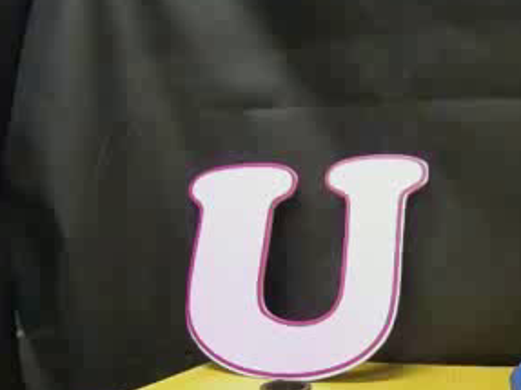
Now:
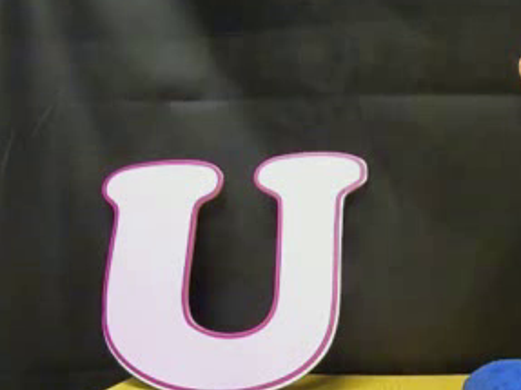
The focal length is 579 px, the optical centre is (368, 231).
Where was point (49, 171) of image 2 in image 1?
[139, 174]
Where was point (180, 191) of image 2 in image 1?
[258, 192]
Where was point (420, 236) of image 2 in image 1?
[480, 234]
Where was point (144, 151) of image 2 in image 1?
[225, 155]
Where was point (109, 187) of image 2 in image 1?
[195, 189]
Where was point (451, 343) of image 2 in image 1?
[512, 336]
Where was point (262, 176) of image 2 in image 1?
[332, 178]
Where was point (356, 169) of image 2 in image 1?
[418, 170]
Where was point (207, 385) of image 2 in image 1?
[276, 368]
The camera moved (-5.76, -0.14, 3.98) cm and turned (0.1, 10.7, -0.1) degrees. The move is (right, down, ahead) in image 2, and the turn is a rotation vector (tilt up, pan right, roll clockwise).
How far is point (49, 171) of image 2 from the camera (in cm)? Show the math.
Same point in image 1: (139, 174)
Lens distortion: too large to triangulate
Depth by eye ≈ 72.4 cm
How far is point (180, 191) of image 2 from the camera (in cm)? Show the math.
Same point in image 1: (258, 192)
Lens distortion: too large to triangulate
Depth by eye ≈ 73.3 cm
